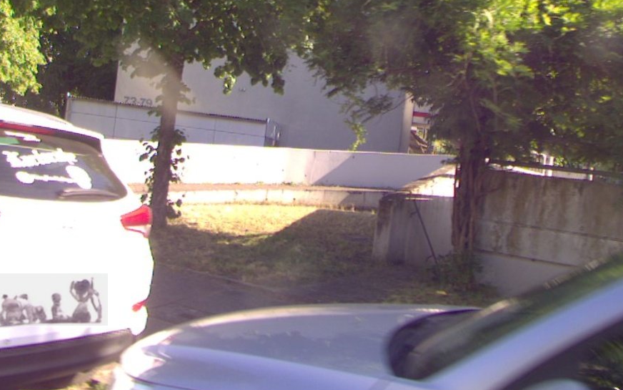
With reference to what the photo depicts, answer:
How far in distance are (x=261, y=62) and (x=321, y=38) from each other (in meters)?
0.94

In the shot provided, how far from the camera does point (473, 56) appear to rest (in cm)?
744

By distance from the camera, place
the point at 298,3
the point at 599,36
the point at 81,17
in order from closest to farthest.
the point at 599,36 → the point at 298,3 → the point at 81,17

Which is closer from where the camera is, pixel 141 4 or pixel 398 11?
pixel 398 11

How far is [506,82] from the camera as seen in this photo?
23.7ft

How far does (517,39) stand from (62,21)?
7170 mm

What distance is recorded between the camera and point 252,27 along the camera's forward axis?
10052 mm

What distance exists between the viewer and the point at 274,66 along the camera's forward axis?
405 inches

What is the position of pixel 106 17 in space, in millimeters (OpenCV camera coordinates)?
(-2858, -2388, 9816)

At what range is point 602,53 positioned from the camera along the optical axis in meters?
7.15

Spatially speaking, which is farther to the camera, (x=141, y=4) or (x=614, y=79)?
(x=141, y=4)

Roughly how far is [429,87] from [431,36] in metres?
0.87

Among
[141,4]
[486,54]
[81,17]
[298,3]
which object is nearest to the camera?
[486,54]

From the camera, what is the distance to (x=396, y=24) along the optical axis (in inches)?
296

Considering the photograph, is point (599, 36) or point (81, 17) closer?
point (599, 36)

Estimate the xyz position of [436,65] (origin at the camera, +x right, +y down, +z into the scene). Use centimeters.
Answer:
(153, -152, 855)

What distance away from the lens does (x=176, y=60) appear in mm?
9932

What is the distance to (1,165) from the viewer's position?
10.5ft

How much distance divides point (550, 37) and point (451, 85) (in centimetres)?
148

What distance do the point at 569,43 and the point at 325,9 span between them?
11.6ft

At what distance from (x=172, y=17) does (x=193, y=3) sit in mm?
864

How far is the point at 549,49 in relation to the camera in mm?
7253

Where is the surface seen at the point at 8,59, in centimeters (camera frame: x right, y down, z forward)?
(-817, -352, 1901)
